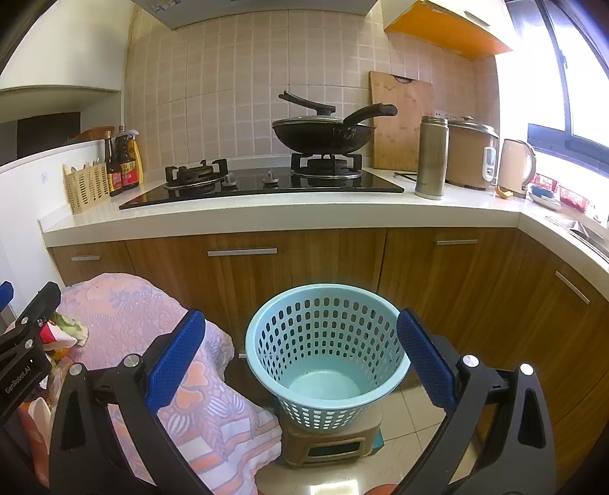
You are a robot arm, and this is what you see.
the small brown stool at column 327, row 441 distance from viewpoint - 39.1 cm
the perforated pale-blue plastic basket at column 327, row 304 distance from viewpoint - 47.7 cm
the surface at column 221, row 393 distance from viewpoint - 21.6 cm
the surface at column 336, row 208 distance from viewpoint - 42.0 cm
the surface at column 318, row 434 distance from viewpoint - 38.5 cm
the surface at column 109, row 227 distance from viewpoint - 39.9 cm
